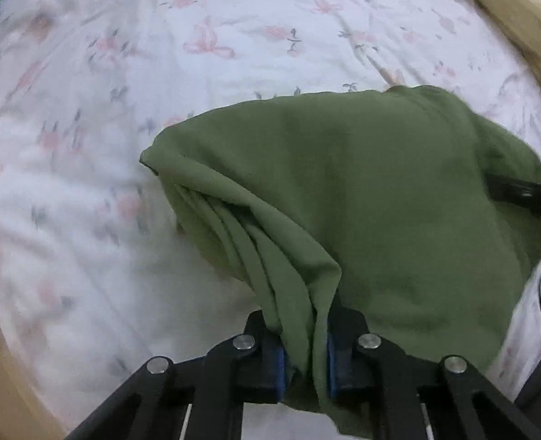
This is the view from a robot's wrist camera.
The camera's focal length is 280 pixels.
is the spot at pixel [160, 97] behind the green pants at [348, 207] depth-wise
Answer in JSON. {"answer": true}
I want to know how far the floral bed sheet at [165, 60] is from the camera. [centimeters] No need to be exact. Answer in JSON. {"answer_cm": 21}
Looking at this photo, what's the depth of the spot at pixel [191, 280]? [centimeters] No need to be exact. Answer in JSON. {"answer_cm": 18}
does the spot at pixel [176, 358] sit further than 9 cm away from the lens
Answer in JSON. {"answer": true}
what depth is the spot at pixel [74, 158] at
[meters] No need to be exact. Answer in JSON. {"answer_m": 0.18}
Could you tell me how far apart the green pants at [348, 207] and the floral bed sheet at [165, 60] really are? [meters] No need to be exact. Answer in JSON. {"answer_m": 0.21}
